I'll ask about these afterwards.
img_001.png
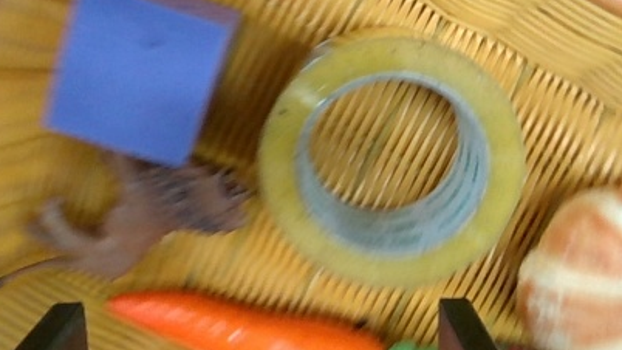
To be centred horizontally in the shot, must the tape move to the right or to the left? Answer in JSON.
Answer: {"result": "left"}
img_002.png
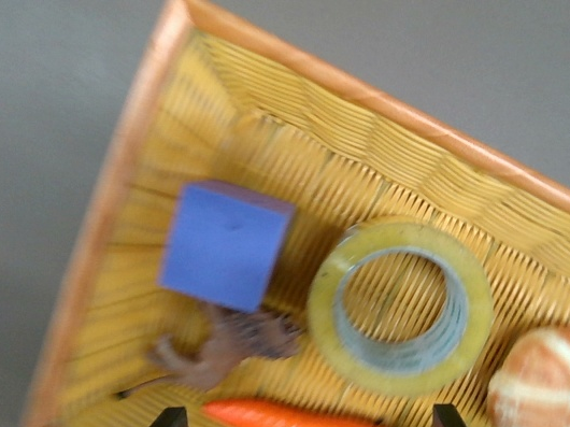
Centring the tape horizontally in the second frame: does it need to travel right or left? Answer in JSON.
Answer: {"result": "left"}
